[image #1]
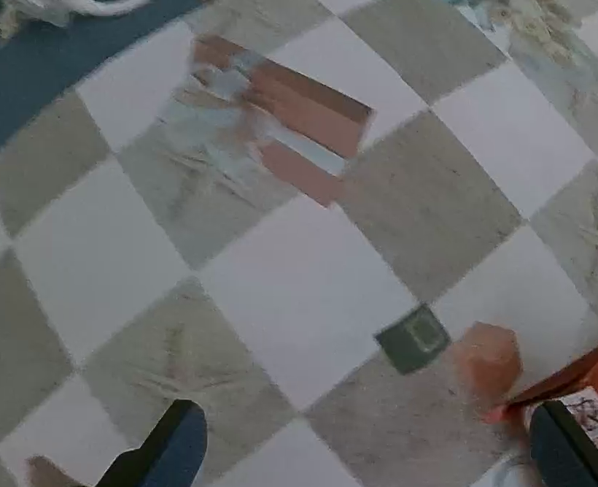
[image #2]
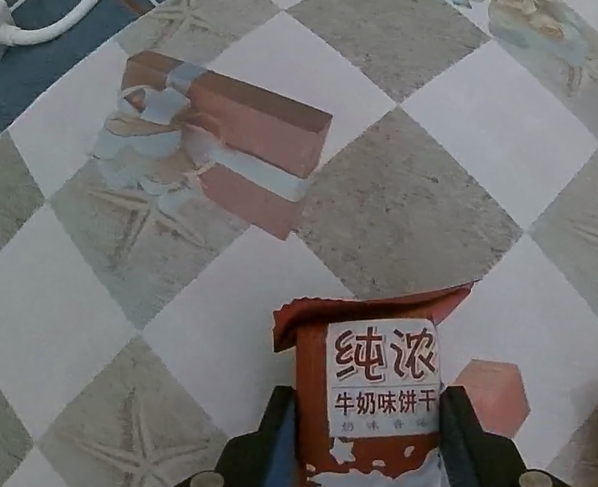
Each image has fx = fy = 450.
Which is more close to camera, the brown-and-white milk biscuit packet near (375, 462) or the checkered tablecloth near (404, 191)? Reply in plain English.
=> The brown-and-white milk biscuit packet, it seems.
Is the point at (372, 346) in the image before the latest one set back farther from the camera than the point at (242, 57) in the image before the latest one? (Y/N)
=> N
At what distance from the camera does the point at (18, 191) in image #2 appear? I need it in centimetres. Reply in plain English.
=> Roughly 15.9cm from the viewpoint.
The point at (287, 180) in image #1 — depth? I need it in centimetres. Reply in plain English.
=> It's 18.1cm away.
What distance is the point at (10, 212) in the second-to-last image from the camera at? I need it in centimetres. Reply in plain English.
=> It's about 17.8cm away.
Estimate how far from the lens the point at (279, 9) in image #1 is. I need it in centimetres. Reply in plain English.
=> 20.6cm from the camera.
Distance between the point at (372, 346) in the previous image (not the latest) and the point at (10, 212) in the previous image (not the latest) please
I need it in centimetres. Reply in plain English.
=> Just about 17.3cm.
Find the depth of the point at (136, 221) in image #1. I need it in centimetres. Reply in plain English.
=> About 17.6cm from the camera.
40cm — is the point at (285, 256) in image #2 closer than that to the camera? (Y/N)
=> Y
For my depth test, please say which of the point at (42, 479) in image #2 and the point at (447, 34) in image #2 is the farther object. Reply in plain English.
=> The point at (447, 34) in image #2 is further.
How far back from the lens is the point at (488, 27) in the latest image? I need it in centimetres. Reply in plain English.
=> Close to 17.3cm.
